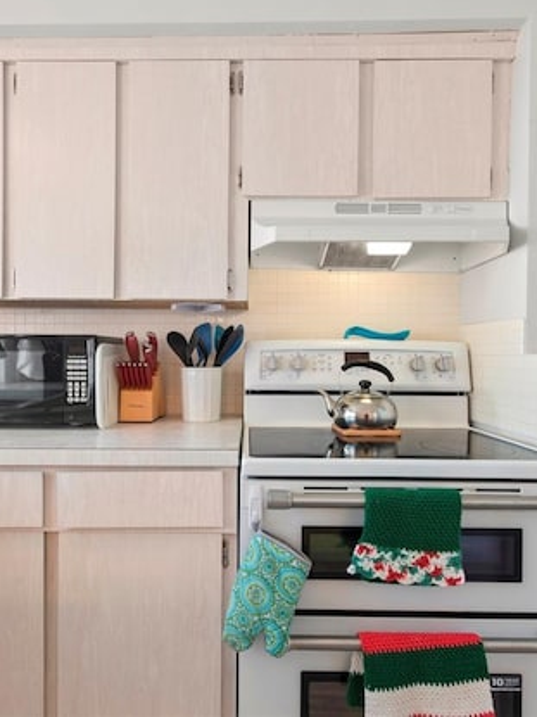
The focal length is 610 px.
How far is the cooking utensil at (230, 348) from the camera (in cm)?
215.2
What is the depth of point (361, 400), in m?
1.790
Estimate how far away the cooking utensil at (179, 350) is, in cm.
214.8
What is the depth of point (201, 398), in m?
2.111
